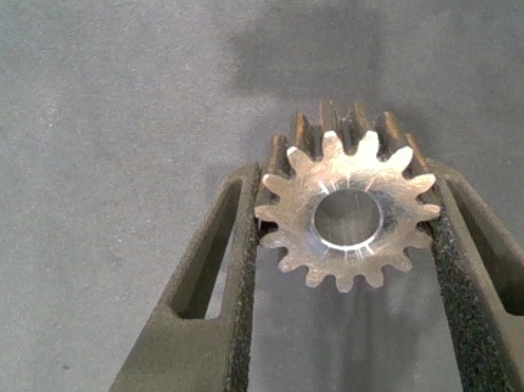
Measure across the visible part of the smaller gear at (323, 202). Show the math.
Actual size ≈ 3.9 cm
Edges: (255, 214), (432, 184)
Size in the image = √((432 - 255)² + (214 - 184)²) = 180 px
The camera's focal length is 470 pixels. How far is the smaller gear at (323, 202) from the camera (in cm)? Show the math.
Depth = focal length × actual size / size in the image = 470 × 3.9 / 180 = 10.2 cm
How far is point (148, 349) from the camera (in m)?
0.07
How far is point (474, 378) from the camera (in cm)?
8.4
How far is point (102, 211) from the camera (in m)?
0.21
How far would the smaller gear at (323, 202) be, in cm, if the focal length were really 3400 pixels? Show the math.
Depth = focal length × actual size / size in the image = 3400 × 3.9 / 180 = 73.7 cm
